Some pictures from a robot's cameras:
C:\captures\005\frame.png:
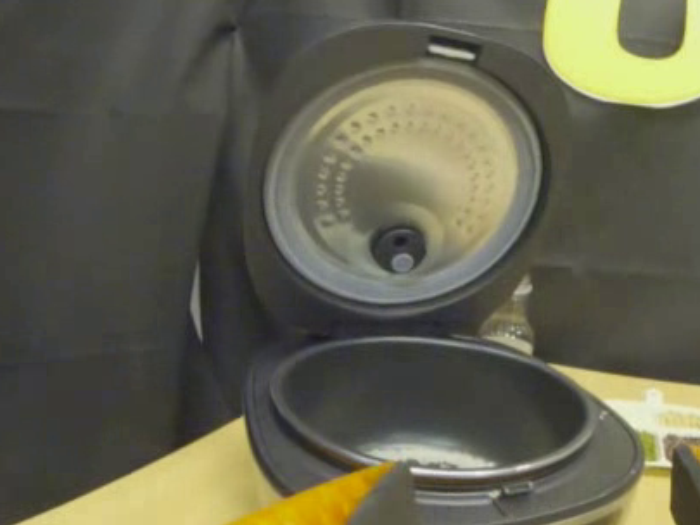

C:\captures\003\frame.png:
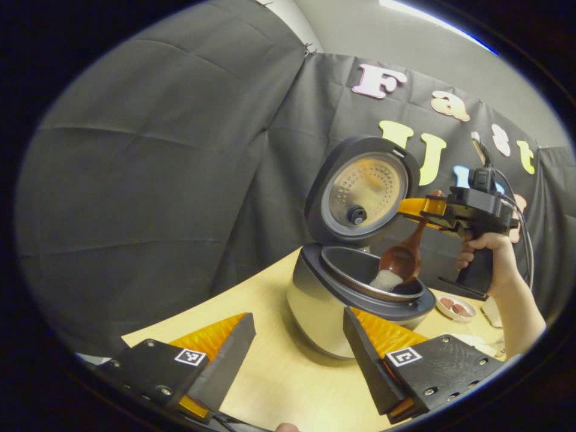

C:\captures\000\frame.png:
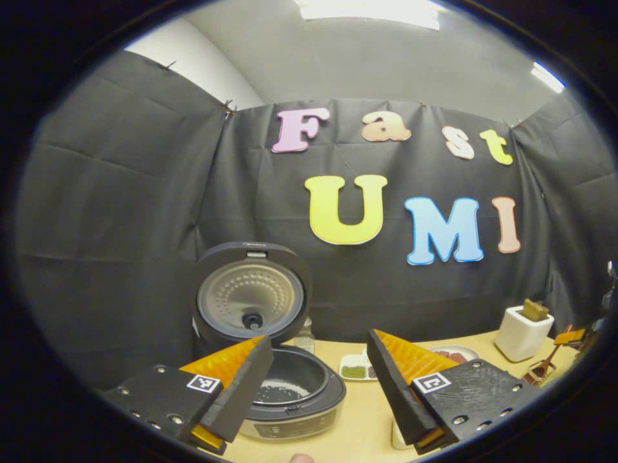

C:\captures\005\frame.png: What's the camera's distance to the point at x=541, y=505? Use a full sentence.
Measured from the camera, the point at x=541, y=505 is 23.6 centimeters away.

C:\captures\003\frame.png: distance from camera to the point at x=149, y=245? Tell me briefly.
The point at x=149, y=245 is at a depth of 55.0 centimeters.

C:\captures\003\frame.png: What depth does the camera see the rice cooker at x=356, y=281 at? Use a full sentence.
Along the camera's viewing axis, the rice cooker at x=356, y=281 is 24.3 centimeters out.

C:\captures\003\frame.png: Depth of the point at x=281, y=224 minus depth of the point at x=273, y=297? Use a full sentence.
The point at x=281, y=224 is more remote from the camera than the point at x=273, y=297 by 55.3 centimeters.

